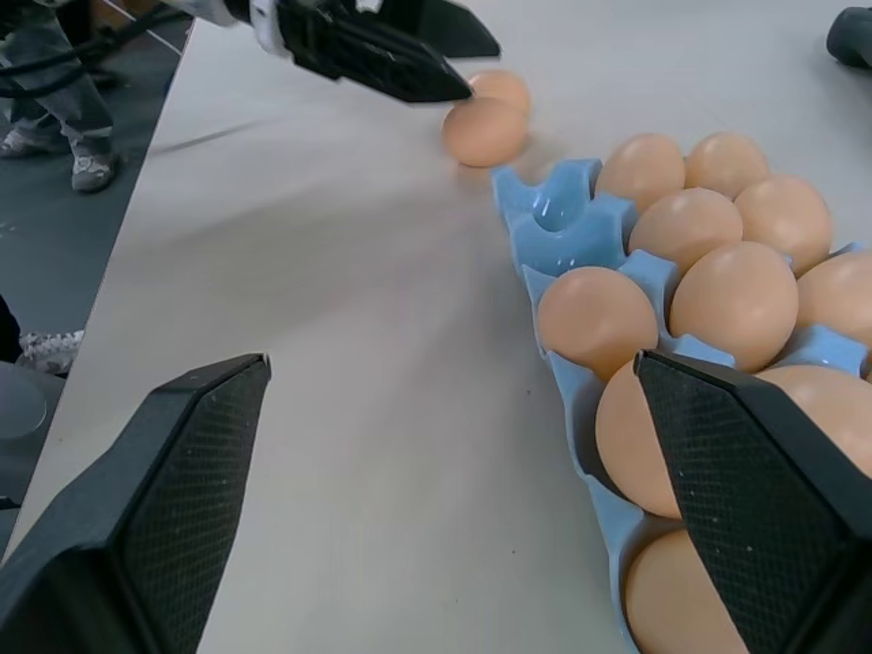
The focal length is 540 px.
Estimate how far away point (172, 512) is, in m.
0.06
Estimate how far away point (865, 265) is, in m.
0.20
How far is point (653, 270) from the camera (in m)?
0.21
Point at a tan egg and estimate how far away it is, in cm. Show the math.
Location: (594, 319)
Edges: (576, 363), (623, 276)
Size in the image = sqrt((623 - 576)**2 + (363 - 276)**2) = 99 px
Real size ~ 3.7 cm
Depth = focal length * real size / size in the image = 540 * 3.7 / 99 = 20.2 cm
